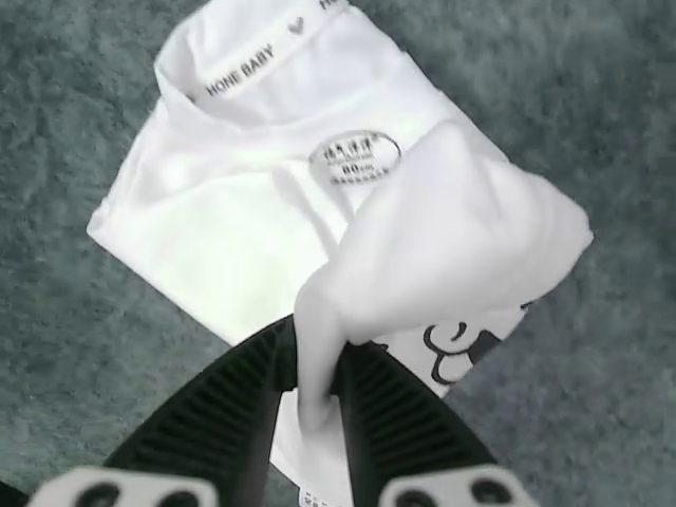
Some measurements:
Q: Estimate the true distance between the collar label at 354,154 and the point at 47,167. Measure in centimeters.
A: 12.3 centimetres.
Q: Find the real distance, not the image one, between the point at 626,174 and the point at 305,92. Measure in centimeters.
A: 13.3 centimetres.
Q: Guess how far the collar label at 354,154 is from the lens. Measure in centimeters.
A: 16.6 centimetres.
Q: Which is more close to camera, the point at 47,167 or the point at 332,126?
A: The point at 332,126.
